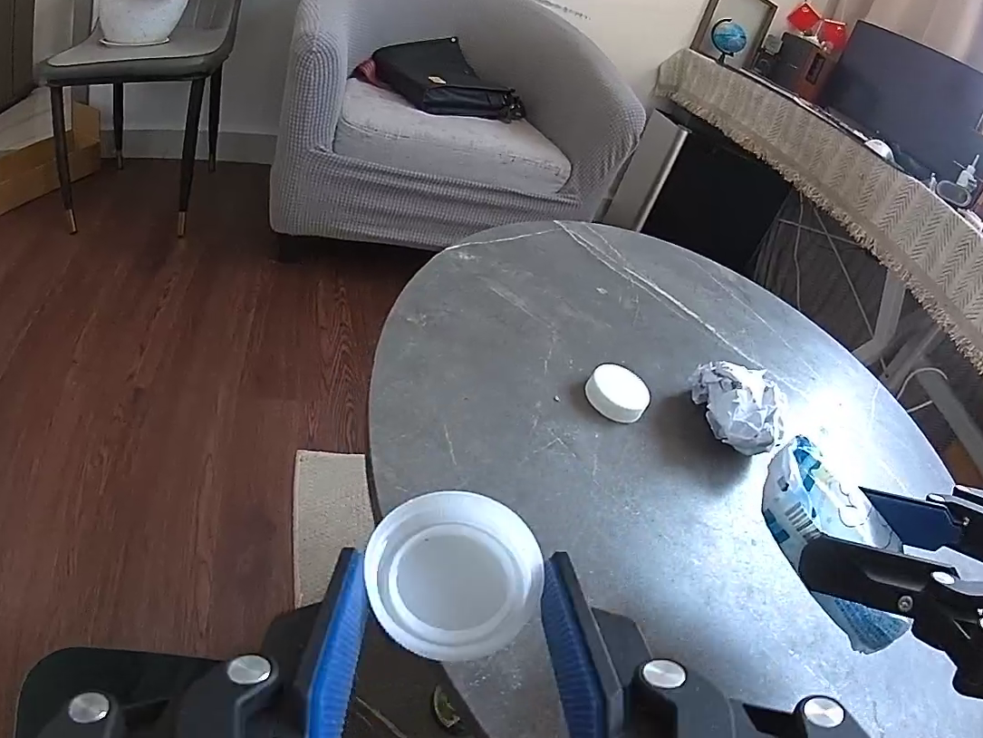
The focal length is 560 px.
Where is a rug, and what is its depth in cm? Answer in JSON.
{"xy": [327, 514], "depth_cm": 77.7}
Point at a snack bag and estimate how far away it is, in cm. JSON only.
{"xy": [816, 505], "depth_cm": 15.9}
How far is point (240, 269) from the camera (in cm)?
110.3
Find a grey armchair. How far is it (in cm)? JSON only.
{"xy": [449, 124], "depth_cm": 99.4}
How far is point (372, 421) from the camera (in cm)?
21.6
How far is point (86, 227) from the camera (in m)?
1.085
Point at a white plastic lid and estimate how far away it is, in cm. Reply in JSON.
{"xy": [454, 575], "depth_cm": 12.1}
